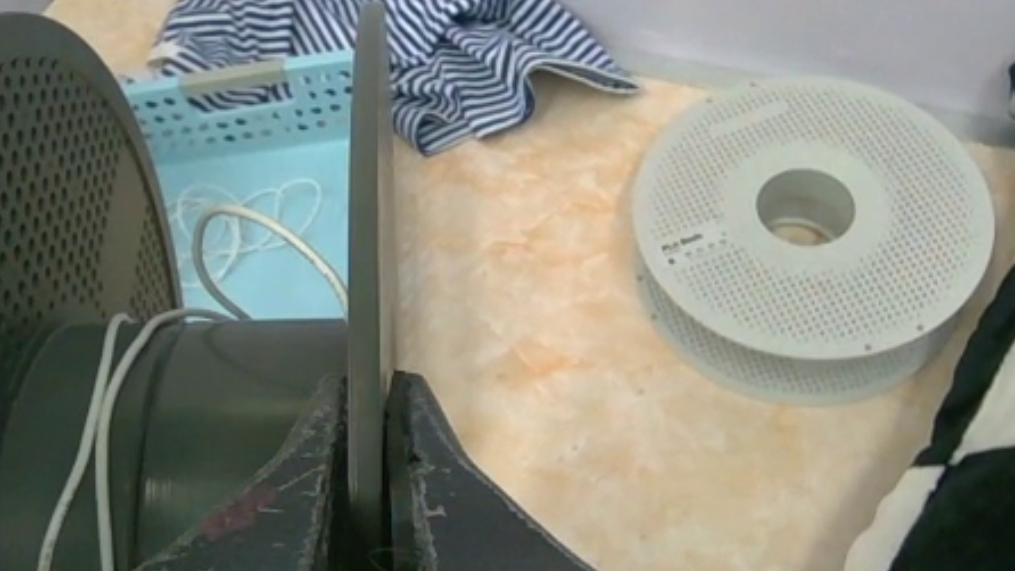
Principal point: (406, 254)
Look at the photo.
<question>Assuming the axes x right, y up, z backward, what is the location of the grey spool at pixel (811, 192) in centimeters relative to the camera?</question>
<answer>(24.5, 3.8, -59.3)</answer>
